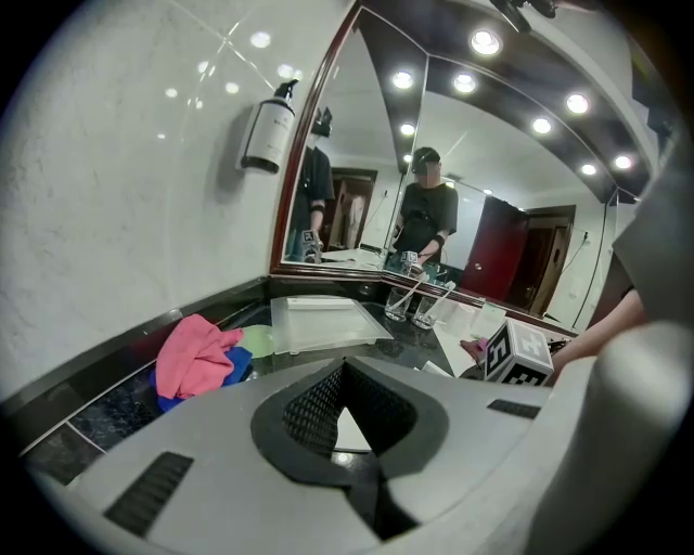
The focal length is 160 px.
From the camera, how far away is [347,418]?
190mm

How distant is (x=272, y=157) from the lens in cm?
20.0

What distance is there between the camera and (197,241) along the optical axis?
7.79 inches

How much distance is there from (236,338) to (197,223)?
22.0 cm

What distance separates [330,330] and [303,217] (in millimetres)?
286

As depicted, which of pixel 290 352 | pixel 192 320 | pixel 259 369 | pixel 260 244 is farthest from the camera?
pixel 260 244

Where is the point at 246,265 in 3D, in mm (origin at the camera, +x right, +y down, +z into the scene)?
(-204, -21, 322)

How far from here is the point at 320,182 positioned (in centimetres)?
39.0

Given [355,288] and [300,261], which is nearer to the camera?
[300,261]

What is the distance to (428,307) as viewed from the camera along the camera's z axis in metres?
0.534

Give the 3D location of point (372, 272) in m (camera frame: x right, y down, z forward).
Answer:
(0.107, -0.007, 0.572)

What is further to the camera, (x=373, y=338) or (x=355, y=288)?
(x=355, y=288)

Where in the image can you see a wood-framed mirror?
(489, 218)

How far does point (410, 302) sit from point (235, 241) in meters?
0.581

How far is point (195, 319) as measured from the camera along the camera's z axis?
0.199 m

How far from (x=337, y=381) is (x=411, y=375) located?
4.7cm

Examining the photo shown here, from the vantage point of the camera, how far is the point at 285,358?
0.286 meters

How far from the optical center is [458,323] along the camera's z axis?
50.3 cm
